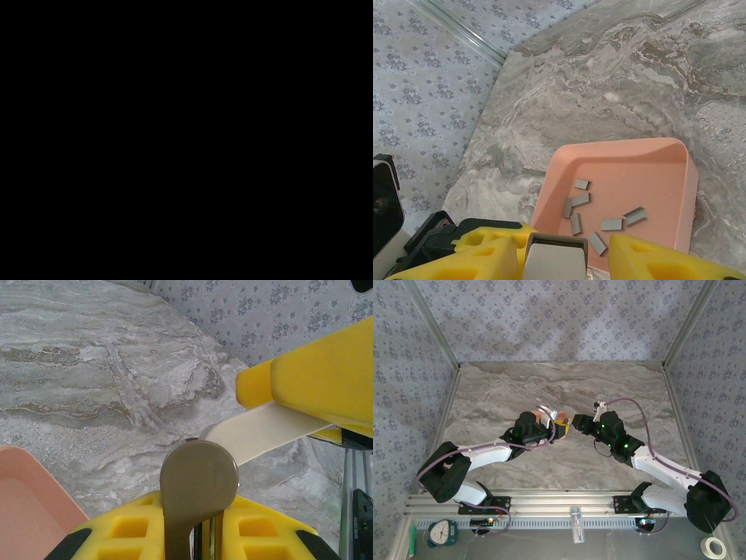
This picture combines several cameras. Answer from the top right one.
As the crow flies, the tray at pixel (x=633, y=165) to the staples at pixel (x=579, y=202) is 8.4 cm.
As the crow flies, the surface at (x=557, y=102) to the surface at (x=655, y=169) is 25.3 cm.
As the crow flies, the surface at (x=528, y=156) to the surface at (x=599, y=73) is 18.7 cm.
